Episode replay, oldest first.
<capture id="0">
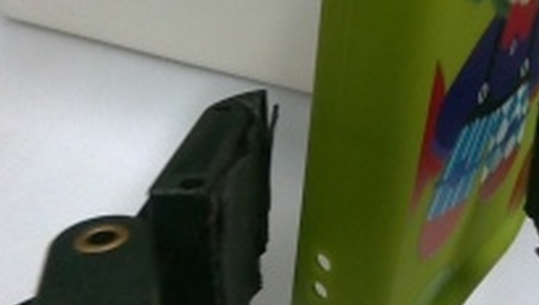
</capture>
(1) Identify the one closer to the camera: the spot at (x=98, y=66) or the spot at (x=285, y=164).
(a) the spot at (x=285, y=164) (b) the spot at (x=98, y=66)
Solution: a
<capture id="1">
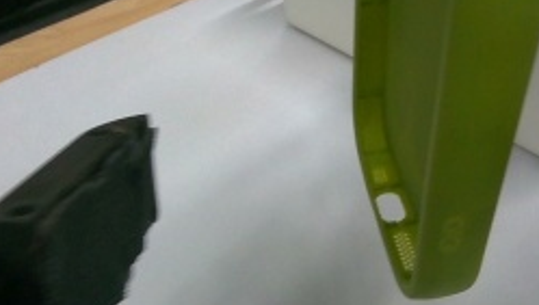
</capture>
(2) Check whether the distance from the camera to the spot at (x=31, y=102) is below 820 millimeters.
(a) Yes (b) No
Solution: a
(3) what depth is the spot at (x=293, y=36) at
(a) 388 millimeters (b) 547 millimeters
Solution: a
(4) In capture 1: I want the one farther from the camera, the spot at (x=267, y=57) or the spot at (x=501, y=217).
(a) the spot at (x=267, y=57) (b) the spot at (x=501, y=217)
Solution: a
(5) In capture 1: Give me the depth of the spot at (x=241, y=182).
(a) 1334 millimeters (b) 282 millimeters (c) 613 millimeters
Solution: b
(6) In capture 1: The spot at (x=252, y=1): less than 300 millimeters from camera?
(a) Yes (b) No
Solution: b
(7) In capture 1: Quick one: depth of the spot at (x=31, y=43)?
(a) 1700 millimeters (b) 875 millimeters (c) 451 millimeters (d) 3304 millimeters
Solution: c
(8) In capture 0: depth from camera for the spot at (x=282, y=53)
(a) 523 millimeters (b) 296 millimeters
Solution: b
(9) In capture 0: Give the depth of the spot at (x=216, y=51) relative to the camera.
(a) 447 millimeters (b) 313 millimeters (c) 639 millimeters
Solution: b
